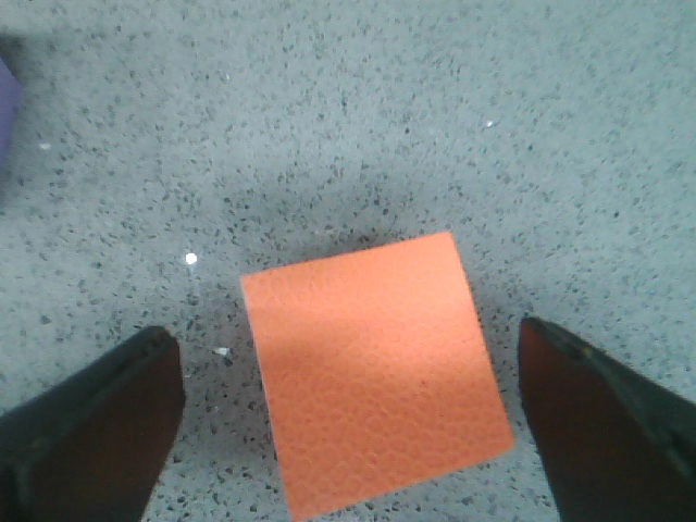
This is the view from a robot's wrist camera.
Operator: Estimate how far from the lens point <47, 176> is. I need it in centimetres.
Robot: 19.8 centimetres or so.
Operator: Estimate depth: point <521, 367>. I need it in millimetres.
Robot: Looks like 110 millimetres.
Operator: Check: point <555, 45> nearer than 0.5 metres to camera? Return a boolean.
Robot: true
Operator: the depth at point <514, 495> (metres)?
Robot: I'd estimate 0.187 metres.
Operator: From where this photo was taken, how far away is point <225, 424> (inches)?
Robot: Looks like 7.2 inches.
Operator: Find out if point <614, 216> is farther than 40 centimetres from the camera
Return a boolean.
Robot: false
